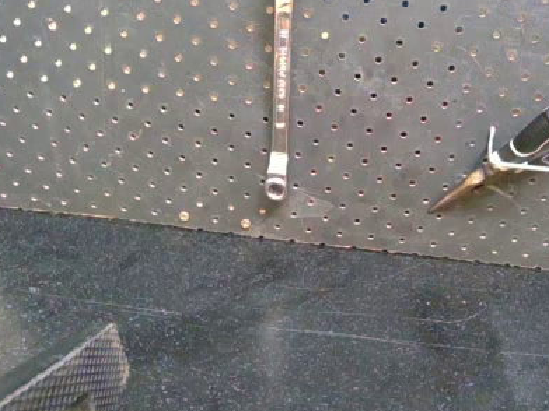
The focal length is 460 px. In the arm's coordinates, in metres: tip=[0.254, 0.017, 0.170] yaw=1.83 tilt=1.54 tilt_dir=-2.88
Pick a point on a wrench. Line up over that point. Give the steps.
Wrench: pixel (279, 58)
Spot straight below the gripper: below the image
Error right in the image ~ -0.054 m
Error up in the image ~ 0.245 m
Image right, in the arm's axes = (cos(yaw), sin(yaw)) = (cos(1.83), sin(1.83)) = (-0.256, 0.967)
Image up, in the arm's axes = (-sin(yaw), cos(yaw)) = (-0.967, -0.256)
Move = error right * image right + error up * image up = -0.054 * (-0.256, 0.967) + 0.245 * (-0.967, -0.256) = (-0.223, -0.115) m
New position = tip + move = (0.254, 0.017) + (-0.223, -0.115) = (0.031, -0.098) m
Distance to move = sqrt((-0.223)**2 + (-0.115)**2) = 0.251 m
Lined up to begin with (within 0.02 m)? 0.251 >= 0.02, so no
